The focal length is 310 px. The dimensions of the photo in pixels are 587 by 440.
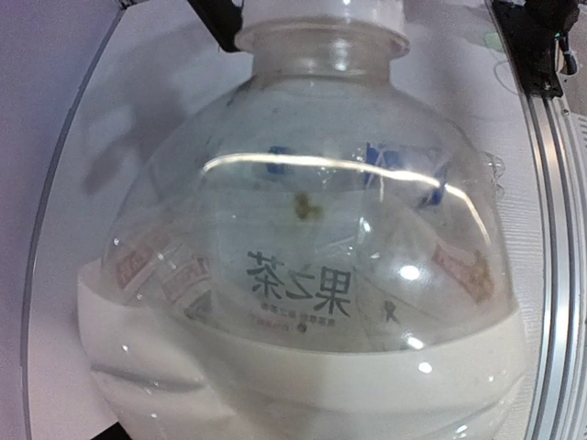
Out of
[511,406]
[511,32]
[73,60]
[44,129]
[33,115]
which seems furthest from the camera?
[73,60]

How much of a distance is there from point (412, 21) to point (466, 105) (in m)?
0.16

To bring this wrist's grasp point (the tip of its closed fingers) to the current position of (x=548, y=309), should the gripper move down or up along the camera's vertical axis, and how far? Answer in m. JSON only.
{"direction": "down", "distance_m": 0.052}

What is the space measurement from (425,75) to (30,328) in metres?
0.69

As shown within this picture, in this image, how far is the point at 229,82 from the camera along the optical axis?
15.37 inches

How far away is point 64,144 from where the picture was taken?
1.411 ft

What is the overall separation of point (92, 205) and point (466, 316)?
1.492 feet

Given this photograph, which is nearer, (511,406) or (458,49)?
(511,406)

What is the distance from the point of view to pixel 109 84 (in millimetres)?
442

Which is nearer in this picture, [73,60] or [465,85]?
[465,85]

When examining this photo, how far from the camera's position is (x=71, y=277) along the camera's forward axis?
36.0 cm

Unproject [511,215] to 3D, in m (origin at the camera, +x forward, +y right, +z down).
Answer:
(0.288, 0.245, 0.001)

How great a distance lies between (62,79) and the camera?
437mm

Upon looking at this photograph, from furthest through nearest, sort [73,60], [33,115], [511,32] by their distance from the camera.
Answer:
1. [73,60]
2. [33,115]
3. [511,32]

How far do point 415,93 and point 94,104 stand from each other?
50.1 cm

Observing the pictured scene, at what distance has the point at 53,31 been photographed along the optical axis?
1.266ft

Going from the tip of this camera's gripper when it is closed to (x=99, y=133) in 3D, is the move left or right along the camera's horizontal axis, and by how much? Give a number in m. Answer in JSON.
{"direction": "left", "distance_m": 0.301}

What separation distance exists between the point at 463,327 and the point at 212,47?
1.540 ft

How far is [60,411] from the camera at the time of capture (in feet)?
1.02

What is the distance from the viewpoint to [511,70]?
1.083ft

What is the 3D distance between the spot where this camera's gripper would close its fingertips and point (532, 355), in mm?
320

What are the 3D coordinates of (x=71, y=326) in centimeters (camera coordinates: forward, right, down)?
(34.1, -30.5, 15.6)

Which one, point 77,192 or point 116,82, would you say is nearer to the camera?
point 77,192

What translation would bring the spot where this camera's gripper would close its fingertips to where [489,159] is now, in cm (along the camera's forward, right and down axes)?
(21.5, 22.9, -11.7)

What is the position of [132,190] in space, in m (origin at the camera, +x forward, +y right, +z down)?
(0.365, -0.204, -0.032)

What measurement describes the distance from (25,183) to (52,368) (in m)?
0.30

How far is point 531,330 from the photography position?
253 millimetres
